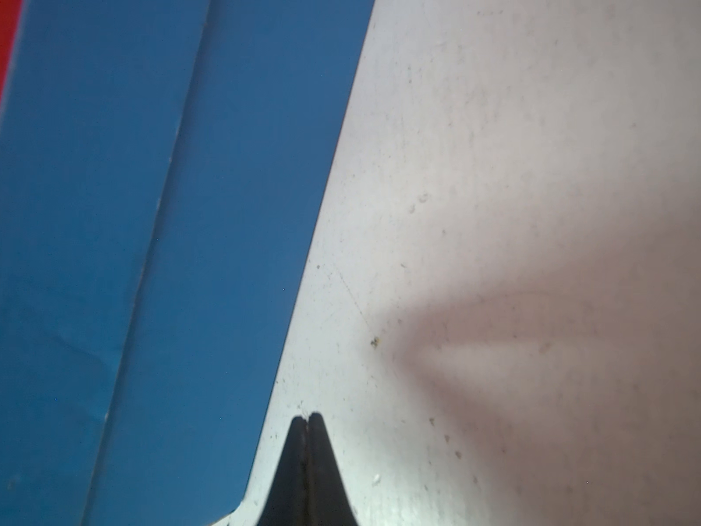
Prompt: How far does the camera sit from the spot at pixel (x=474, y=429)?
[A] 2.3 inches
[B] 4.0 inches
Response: [B] 4.0 inches

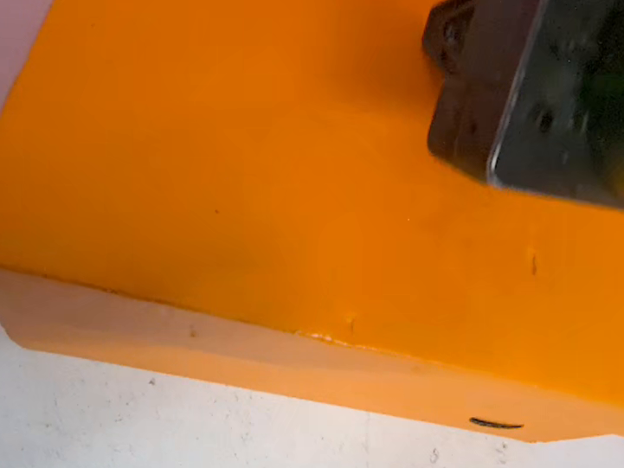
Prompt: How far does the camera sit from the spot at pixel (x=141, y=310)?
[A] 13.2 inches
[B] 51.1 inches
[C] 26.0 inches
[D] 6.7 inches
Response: [D] 6.7 inches

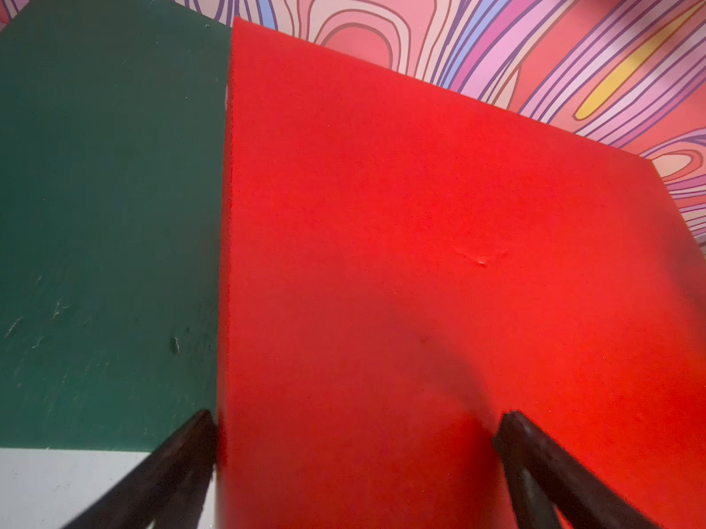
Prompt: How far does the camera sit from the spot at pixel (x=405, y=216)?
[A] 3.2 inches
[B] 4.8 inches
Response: [B] 4.8 inches

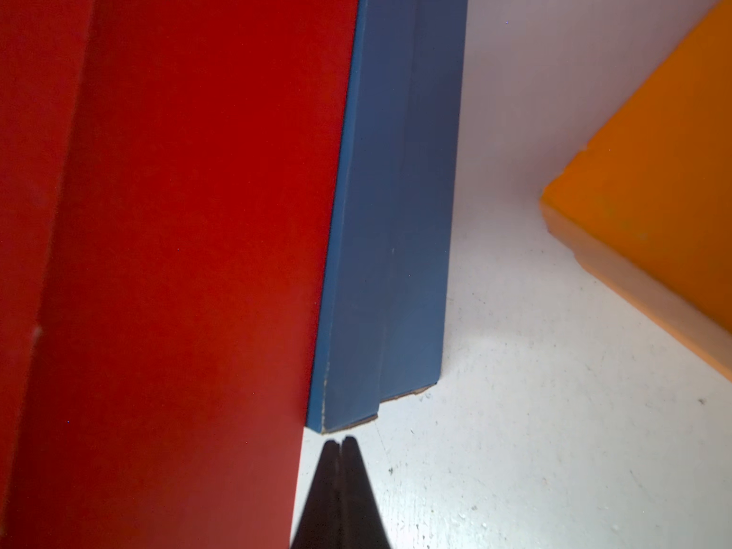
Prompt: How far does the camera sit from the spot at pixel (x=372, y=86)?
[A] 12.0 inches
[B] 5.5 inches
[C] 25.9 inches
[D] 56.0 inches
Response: [B] 5.5 inches

